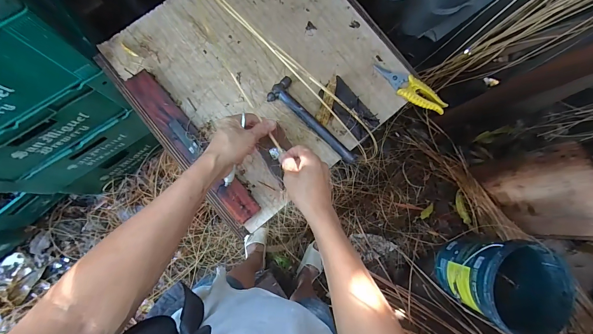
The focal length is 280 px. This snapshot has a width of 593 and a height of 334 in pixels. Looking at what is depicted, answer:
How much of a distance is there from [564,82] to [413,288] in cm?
92.4

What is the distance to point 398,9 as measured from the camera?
1.210m

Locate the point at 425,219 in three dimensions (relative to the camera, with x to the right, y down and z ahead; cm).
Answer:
(61.6, 25.3, 134.2)

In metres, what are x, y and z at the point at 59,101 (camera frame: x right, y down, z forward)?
(-0.543, -0.151, 0.641)

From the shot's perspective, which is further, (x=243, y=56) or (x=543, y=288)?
(x=543, y=288)

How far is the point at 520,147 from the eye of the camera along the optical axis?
1.317m

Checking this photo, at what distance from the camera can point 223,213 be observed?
556 millimetres

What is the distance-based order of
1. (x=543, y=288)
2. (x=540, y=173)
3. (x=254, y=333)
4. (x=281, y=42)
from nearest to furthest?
(x=254, y=333)
(x=281, y=42)
(x=543, y=288)
(x=540, y=173)

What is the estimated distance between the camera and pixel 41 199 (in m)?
1.108

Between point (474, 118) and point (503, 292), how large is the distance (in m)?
0.732

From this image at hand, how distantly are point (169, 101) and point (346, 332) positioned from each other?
487 mm

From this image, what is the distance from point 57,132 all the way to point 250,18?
586mm

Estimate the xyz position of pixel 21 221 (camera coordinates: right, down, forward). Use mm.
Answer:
(-1101, 219, 1123)

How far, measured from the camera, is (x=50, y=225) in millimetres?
1197

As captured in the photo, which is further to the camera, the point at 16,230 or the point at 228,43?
the point at 16,230

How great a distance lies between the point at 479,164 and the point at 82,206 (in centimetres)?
184.7

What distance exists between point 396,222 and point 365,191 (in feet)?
0.693

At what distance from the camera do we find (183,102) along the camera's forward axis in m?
0.560

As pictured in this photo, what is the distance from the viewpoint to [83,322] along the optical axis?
244 millimetres

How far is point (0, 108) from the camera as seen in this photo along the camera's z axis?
567 mm

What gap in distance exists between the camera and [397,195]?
1.306m

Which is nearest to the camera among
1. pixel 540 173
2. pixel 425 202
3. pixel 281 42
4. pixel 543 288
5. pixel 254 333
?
pixel 254 333

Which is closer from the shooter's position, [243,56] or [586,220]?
[243,56]
